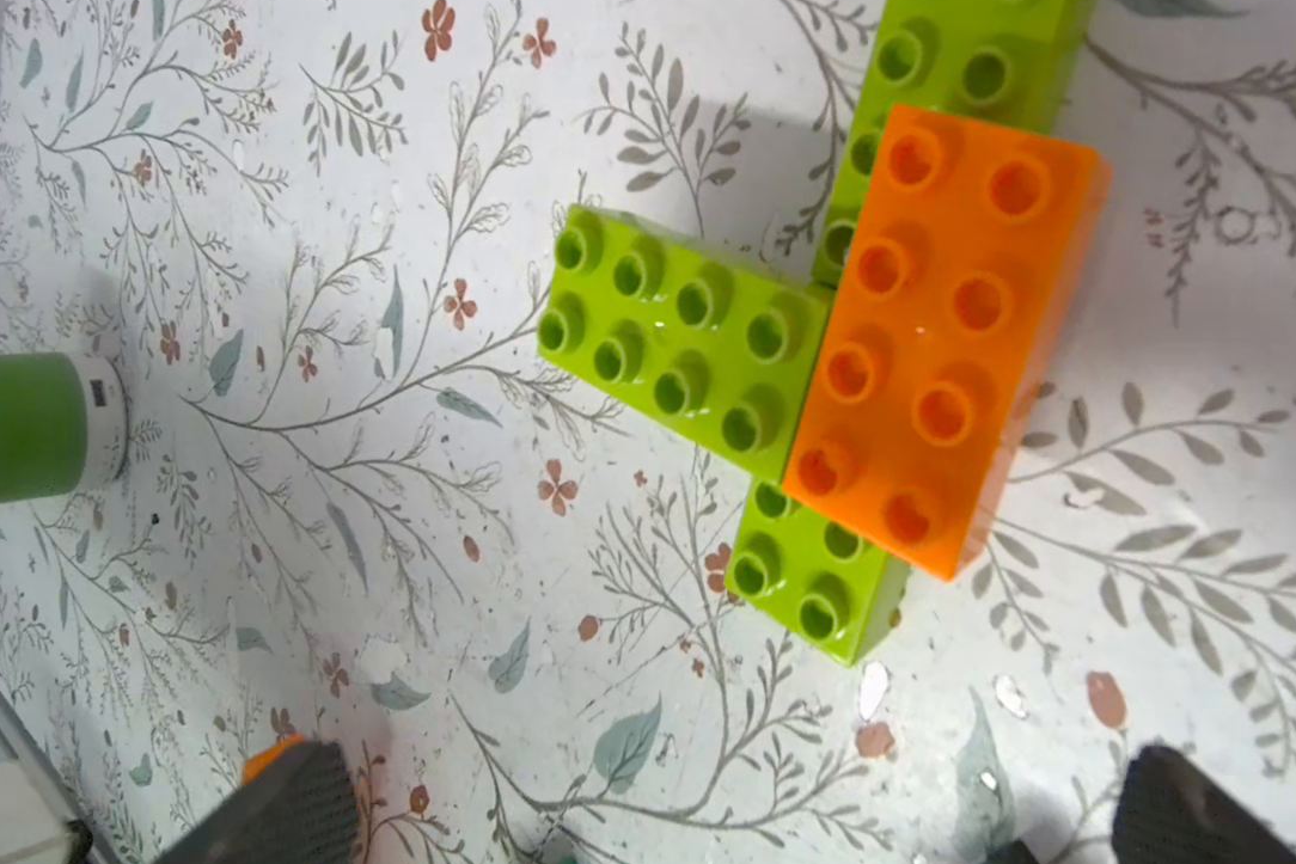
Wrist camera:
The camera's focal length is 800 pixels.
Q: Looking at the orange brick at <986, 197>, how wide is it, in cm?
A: 3.3
